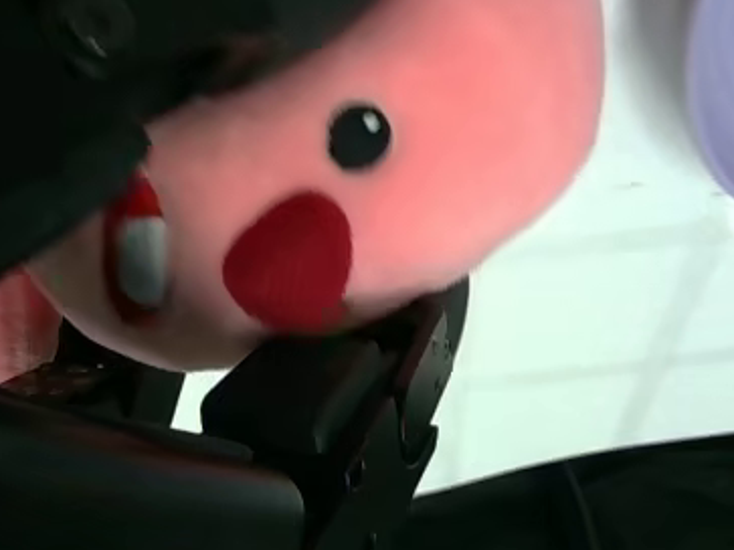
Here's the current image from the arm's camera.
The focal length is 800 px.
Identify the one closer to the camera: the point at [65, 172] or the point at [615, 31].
The point at [65, 172]
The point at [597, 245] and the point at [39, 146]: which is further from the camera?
The point at [597, 245]
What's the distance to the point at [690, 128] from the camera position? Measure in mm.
218 millimetres
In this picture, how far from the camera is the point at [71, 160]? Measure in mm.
70 millimetres
